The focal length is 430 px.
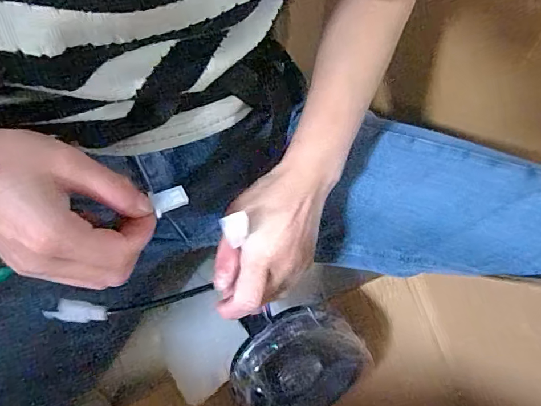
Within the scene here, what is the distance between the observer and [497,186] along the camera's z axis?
34.1 centimetres

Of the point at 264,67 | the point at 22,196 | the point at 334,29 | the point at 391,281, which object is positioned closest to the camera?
the point at 22,196

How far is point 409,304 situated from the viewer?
46.2 centimetres

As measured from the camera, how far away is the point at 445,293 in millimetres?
430

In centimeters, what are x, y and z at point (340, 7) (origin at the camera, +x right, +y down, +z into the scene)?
(5.1, -14.2, 30.8)

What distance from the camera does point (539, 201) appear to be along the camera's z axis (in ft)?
1.084

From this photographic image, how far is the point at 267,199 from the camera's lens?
0.302 meters

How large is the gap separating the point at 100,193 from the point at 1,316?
7.67 inches

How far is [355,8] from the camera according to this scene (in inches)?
11.81

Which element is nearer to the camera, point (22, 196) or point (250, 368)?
point (22, 196)

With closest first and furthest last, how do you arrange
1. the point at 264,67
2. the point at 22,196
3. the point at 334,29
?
the point at 22,196, the point at 334,29, the point at 264,67

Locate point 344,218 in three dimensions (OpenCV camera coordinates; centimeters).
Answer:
(6.8, 1.4, 39.0)

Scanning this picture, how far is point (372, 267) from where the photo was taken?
399 mm

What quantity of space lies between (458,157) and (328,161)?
0.122 m

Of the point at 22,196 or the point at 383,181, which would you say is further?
the point at 383,181

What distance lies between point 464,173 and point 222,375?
0.278 m

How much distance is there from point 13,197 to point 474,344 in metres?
0.426

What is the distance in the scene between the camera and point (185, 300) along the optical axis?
0.418m

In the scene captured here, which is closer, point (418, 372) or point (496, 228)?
point (496, 228)

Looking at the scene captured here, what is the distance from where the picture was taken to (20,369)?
33.9 cm

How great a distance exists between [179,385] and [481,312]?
0.294m

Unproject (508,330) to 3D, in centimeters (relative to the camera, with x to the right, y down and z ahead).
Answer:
(22.6, 12.1, 39.7)

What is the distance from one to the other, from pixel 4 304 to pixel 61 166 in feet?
0.653
